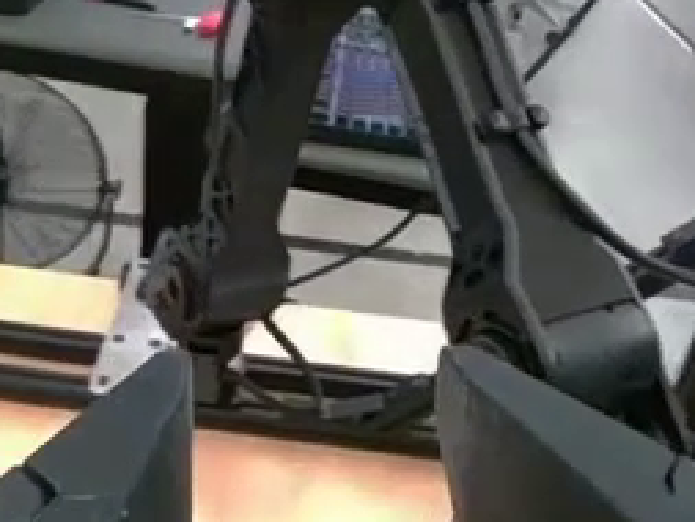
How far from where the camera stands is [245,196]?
0.573 m

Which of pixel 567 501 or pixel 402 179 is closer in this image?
pixel 567 501

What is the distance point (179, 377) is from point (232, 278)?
0.522 meters

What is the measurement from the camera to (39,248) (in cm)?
202.3

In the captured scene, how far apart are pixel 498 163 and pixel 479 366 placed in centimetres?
27.9

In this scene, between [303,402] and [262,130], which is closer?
[262,130]

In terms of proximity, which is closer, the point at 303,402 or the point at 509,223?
the point at 509,223

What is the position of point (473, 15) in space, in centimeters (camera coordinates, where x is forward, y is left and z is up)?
(39.0, -5.3, 10.6)

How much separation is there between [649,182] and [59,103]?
6.835 feet

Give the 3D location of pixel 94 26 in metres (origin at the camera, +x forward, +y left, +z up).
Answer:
(0.975, 0.288, 0.267)

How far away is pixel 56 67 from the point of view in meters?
0.944

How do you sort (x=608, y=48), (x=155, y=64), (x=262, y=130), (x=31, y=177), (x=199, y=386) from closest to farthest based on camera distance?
(x=262, y=130) → (x=199, y=386) → (x=155, y=64) → (x=31, y=177) → (x=608, y=48)

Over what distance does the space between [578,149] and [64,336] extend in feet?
9.391

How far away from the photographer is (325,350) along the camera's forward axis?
2.529 feet

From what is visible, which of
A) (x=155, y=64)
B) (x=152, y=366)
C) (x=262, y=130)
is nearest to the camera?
(x=152, y=366)

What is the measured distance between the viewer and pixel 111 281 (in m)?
0.801

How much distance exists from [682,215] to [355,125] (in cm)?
227.7

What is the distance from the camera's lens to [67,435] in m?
0.079

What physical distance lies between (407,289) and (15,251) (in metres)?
1.002

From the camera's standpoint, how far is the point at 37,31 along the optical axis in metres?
0.950

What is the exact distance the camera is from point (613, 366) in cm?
35.4

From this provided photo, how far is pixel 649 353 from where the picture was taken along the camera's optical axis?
365 millimetres

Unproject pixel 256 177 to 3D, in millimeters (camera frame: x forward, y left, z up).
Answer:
(565, 59, 54)
